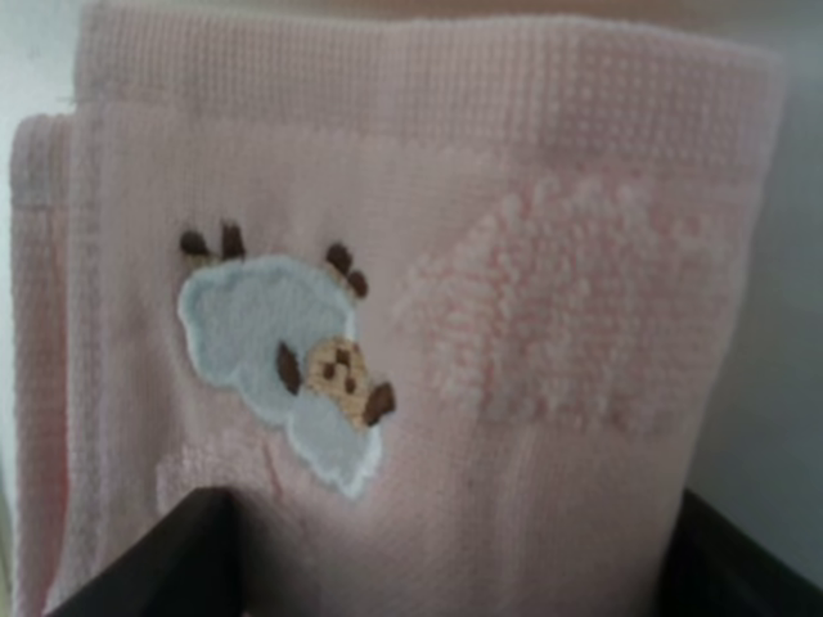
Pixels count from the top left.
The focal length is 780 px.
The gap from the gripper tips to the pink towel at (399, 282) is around 4 centimetres.
